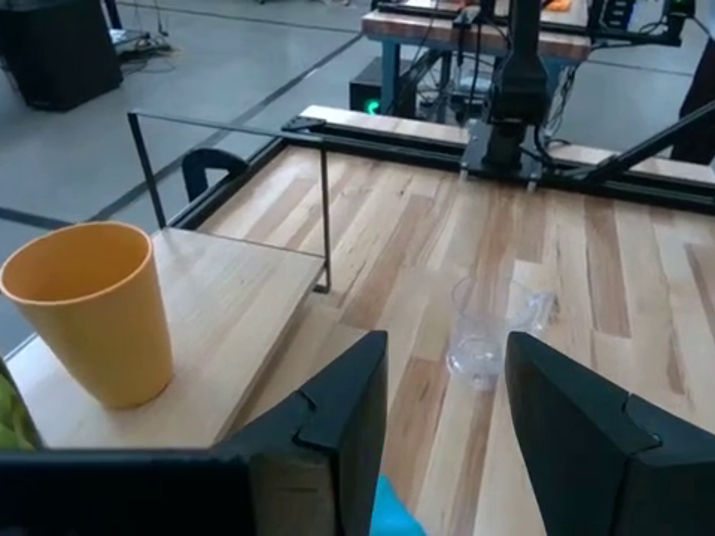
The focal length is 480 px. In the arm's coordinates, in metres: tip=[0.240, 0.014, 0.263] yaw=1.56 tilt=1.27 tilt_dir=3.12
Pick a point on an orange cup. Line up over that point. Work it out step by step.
Orange cup: at (93, 310)
Spot straight below the gripper: below the picture
Offset right in the picture ~ -0.198 m
Offset up in the picture ~ 0.139 m
Picture right, in the arm's axes = (cos(yaw), sin(yaw)) = (cos(1.56), sin(1.56)) = (0.011, 1.000)
Picture up, in the arm's axes = (-sin(yaw), cos(yaw)) = (-1.000, 0.011)
Move = offset right * picture right + offset up * picture up = -0.198 * (0.011, 1.000) + 0.139 * (-1.000, 0.011) = (-0.141, -0.196) m
New position = tip + move = (0.240, 0.014) + (-0.141, -0.196) = (0.099, -0.182) m
Distance to move = sqrt((-0.141)**2 + (-0.196)**2) = 0.241 m
Lined up before moving (within 0.02 m)? 0.241 >= 0.02, so no
